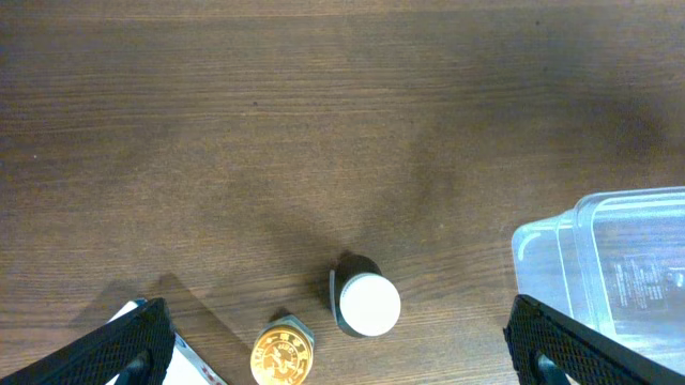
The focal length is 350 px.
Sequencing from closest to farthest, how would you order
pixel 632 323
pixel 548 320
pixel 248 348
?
1. pixel 548 320
2. pixel 248 348
3. pixel 632 323

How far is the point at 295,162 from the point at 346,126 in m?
0.056

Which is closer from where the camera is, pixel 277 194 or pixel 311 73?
pixel 277 194

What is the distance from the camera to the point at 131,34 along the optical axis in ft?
1.045

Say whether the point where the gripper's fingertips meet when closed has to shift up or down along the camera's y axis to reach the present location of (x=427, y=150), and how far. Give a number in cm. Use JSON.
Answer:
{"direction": "up", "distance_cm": 7.3}

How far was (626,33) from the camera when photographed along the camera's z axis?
0.361 metres

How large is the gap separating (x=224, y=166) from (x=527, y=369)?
26.7cm

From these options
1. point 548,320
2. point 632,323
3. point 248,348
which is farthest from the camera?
point 632,323

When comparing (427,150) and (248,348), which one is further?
(427,150)

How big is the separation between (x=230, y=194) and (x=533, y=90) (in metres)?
0.302

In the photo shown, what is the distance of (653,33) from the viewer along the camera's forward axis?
36.4 centimetres

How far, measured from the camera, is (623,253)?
307 millimetres

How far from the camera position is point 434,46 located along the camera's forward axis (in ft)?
1.116

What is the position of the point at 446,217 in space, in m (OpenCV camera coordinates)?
(0.090, 0.021, 0.303)

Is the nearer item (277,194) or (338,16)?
(277,194)

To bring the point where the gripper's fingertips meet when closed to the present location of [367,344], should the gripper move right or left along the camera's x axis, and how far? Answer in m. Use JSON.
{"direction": "right", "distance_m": 0.021}

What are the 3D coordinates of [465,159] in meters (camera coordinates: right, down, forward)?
(0.111, -0.031, 0.316)

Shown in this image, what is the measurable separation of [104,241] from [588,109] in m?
0.453

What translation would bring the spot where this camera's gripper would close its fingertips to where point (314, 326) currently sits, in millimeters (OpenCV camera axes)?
(-22, 72, 179)

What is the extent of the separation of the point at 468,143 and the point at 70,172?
0.346 m

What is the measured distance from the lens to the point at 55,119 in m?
0.296

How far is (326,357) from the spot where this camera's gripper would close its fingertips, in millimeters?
199

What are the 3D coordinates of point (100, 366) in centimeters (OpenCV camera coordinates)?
(-4.8, 3.4, 6.8)

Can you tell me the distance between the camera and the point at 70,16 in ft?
1.043

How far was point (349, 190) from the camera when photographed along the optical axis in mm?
301

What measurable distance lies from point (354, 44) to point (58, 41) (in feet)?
0.887

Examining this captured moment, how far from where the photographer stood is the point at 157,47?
318mm
